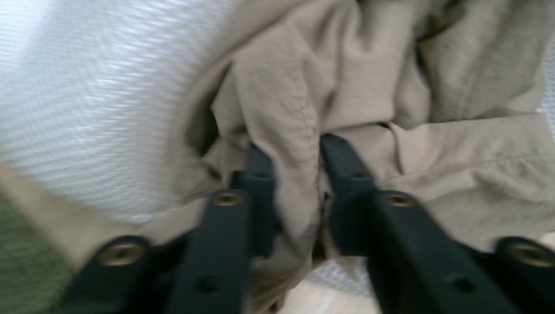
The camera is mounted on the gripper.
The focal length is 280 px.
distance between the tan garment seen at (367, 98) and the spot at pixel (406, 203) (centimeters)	5
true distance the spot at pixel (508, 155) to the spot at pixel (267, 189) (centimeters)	12
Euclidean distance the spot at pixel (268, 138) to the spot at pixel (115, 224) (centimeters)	10
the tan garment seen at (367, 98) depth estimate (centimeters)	11
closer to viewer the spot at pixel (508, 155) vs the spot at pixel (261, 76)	spot at pixel (261, 76)
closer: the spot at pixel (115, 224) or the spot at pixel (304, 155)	spot at pixel (304, 155)
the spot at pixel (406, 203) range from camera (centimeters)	7
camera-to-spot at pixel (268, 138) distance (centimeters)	9
